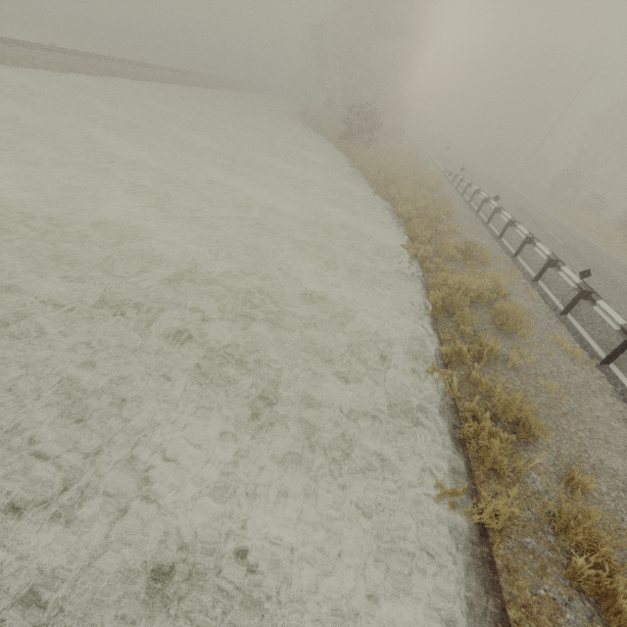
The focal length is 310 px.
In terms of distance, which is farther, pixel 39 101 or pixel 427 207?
pixel 39 101

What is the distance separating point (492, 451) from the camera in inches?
160

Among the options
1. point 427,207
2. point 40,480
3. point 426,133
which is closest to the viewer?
point 40,480

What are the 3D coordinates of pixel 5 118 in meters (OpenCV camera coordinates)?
(-12.49, -7.92, 12.71)

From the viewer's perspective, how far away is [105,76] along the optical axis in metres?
25.0

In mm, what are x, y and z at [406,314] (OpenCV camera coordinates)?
(2237, 36, 7574)

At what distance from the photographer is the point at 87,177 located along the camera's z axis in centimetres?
996

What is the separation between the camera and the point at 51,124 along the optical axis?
13328mm

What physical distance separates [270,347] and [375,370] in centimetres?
201

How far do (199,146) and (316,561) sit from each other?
58.9 ft

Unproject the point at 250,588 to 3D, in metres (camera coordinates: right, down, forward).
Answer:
(-0.62, 2.69, 3.07)

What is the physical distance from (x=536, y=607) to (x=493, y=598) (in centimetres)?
39

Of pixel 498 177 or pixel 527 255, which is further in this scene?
pixel 498 177

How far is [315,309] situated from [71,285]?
4785 millimetres

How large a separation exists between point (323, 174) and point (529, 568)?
17.5 meters

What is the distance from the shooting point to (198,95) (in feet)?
103

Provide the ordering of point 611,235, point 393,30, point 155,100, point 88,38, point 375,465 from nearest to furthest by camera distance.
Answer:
point 375,465 < point 611,235 < point 155,100 < point 393,30 < point 88,38

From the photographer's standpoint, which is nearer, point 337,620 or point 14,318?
point 337,620

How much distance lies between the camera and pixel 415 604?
126 inches

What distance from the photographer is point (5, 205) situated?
7.59 meters

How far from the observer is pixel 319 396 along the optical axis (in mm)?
5141
